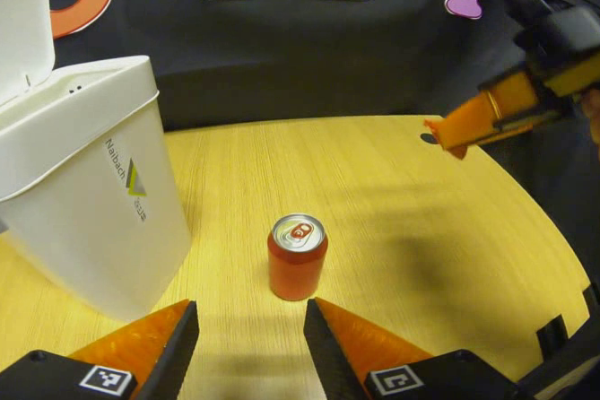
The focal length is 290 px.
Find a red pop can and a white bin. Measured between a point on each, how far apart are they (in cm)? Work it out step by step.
Red pop can: pixel (297, 256), depth ≈ 25.6 cm
White bin: pixel (81, 192), depth ≈ 18.7 cm
Difference in the image plane ≈ 18.3 cm
Depth difference = 25.6 - 18.7 = 6.9 cm
Distance = √(difference in the image plane² + depth difference²) = √(18.3² + 6.9²) = 19.6 cm
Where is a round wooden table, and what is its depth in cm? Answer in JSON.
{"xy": [404, 219], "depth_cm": 40.9}
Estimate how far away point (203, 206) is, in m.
0.459
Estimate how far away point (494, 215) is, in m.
0.400
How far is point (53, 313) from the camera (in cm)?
28.7
